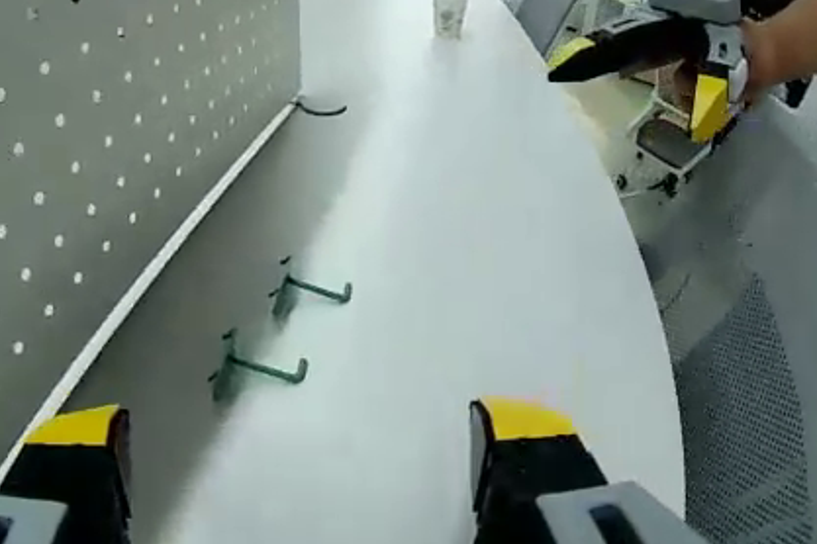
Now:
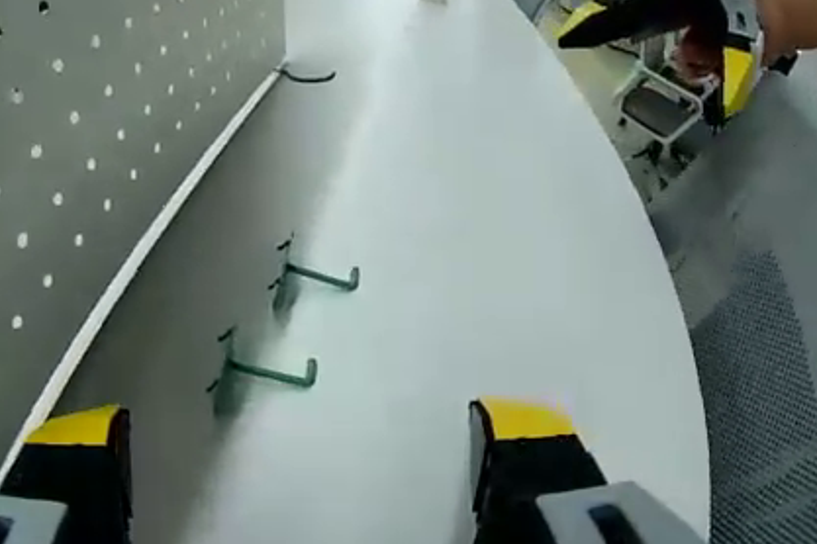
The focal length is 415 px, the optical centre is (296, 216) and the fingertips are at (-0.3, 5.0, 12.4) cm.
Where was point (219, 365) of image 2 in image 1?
[221, 359]
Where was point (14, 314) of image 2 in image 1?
[16, 340]
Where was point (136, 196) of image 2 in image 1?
[135, 238]
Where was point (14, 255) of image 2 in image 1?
[17, 288]
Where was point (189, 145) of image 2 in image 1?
[190, 189]
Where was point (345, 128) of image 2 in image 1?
[353, 158]
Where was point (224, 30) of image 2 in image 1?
[239, 63]
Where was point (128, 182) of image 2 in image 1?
[127, 226]
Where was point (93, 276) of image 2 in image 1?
[92, 310]
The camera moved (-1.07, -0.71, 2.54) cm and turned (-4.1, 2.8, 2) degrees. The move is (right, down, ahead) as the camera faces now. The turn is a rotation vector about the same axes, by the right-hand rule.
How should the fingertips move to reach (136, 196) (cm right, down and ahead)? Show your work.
In image 1: (135, 238)
Lens distortion: too large to triangulate
Depth ≈ 21.9 cm
Right of the camera ≈ -9.0 cm
Down from the camera ≈ -1.1 cm
Offset = (right, down, depth) - fingertips = (-9.0, -1.1, 21.9) - (-0.3, 5.0, 12.4) = (-8.7, -6.1, 9.5) cm
Is that point where the fingertips would close? no
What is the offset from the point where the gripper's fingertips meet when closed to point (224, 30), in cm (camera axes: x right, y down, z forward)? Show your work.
In image 1: (239, 63)
Lens distortion: too large to triangulate
Depth ≈ 27.9 cm
Right of the camera ≈ -5.3 cm
Down from the camera ≈ -13.7 cm
Offset = (right, down, depth) - fingertips = (-5.3, -13.7, 27.9) - (-0.3, 5.0, 12.4) = (-5.0, -18.7, 15.5) cm
Is that point where the fingertips would close? no
